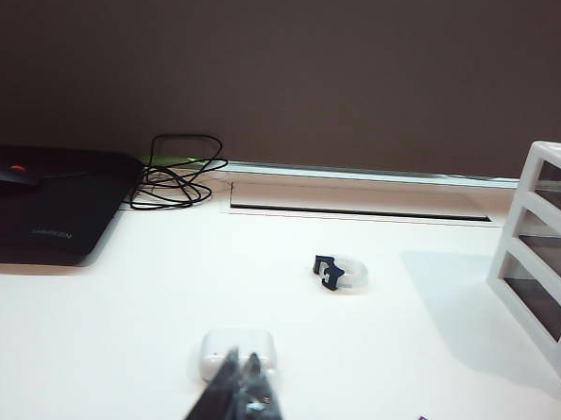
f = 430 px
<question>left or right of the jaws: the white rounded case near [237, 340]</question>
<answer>left</answer>
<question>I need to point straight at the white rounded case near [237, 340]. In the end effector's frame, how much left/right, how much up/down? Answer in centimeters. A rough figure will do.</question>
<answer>3 cm to the left / 17 cm down</answer>
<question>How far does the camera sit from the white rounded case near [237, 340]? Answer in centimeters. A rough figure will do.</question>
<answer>around 32 cm</answer>
